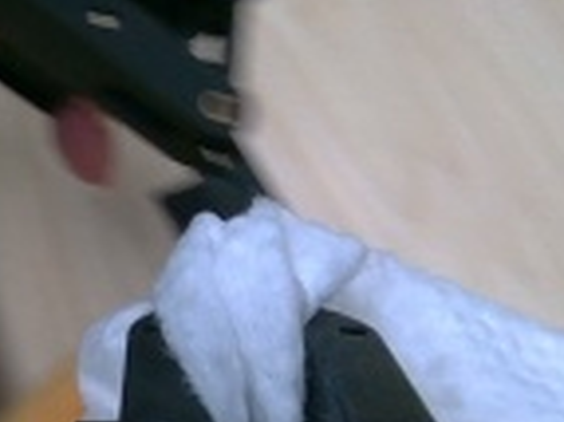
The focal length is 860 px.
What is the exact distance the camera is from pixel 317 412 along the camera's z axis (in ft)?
0.273

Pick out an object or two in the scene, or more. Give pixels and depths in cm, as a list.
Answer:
- limp white wipe (510, 388): 10.9 cm

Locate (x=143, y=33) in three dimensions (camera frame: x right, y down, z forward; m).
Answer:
(-0.021, -0.026, 0.131)

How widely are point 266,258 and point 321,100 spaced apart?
0.185m

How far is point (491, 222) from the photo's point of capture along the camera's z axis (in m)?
0.258

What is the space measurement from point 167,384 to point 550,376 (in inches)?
2.11

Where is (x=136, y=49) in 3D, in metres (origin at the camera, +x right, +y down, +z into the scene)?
(-0.022, -0.024, 0.130)

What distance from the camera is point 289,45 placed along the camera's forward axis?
281mm

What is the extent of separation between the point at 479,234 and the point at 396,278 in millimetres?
144

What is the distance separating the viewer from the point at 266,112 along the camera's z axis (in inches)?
10.42

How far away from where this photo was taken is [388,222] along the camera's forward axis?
251mm

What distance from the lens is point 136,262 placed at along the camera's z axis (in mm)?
228

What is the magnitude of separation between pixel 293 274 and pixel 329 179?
0.163 meters

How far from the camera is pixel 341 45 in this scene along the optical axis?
0.285m

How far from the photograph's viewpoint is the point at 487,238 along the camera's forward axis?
10.02 inches
